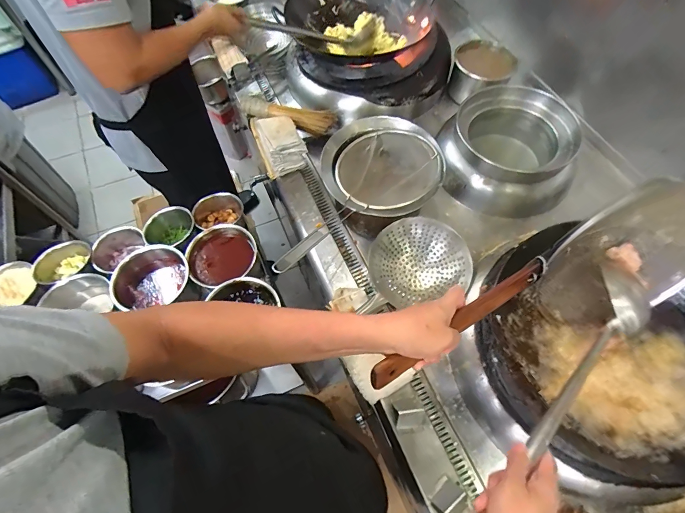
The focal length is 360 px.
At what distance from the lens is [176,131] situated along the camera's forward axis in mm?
992

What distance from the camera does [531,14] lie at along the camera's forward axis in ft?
3.32

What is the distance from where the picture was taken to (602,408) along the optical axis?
1.944ft

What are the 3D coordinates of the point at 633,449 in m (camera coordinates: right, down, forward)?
(0.456, 0.302, 0.559)

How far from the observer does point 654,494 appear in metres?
0.60

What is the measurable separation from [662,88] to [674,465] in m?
1.01

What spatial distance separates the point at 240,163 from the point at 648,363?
1.76 m

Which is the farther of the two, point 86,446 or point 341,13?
point 341,13

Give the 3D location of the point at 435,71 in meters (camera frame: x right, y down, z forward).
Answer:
(0.269, -0.534, 1.027)

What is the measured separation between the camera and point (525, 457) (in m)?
0.44

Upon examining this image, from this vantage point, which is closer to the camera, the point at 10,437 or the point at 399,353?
the point at 10,437

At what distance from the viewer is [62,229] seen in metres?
1.50

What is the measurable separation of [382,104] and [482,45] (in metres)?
0.36

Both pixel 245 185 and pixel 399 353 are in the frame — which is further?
pixel 245 185

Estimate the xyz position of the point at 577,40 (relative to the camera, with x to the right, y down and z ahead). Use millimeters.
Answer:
(680, -626, 1032)

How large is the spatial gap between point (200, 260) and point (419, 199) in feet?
1.68

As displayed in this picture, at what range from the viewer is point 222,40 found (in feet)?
3.79

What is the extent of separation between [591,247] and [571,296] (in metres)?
0.09

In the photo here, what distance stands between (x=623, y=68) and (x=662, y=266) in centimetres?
74.9

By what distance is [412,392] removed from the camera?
715 millimetres

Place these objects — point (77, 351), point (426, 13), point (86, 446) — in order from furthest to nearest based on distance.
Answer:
point (426, 13) > point (77, 351) > point (86, 446)

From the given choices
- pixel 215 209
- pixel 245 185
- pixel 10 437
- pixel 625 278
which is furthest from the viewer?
pixel 245 185

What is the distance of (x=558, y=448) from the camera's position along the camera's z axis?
628 mm
